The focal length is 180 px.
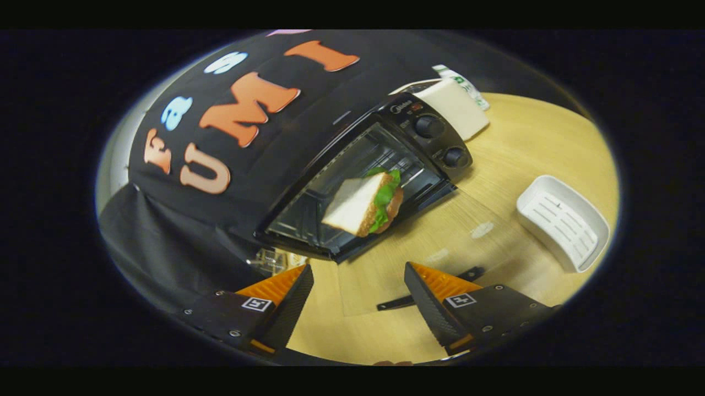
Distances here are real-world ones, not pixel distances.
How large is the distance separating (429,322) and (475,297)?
0.034 m

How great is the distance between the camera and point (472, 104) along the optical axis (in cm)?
24.5

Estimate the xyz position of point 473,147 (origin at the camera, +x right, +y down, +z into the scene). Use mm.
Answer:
(212, -122, 263)

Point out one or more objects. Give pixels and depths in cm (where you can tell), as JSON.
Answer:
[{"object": "bare wooden counter", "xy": [529, 148]}, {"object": "white tray", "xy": [562, 223]}, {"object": "white box", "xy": [454, 104], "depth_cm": 24.4}, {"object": "sandwich", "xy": [363, 202], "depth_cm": 24.2}]

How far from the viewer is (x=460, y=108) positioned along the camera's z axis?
0.814 feet

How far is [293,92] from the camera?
53.8cm

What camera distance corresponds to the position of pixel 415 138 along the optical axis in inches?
8.04

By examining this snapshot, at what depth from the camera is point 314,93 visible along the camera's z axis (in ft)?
1.836

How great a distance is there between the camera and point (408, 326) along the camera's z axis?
0.179 m

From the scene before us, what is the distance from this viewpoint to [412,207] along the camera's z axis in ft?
0.944

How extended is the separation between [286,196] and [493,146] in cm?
34.9

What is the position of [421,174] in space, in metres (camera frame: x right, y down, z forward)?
(0.106, -0.058, 0.280)

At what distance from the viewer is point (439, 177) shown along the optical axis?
26.0cm

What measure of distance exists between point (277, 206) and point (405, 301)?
0.240 metres

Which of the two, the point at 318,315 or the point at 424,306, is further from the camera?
the point at 318,315

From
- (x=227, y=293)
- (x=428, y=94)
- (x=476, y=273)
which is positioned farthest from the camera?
(x=428, y=94)

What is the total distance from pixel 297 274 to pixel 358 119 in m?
0.194

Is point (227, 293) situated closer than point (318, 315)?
Yes
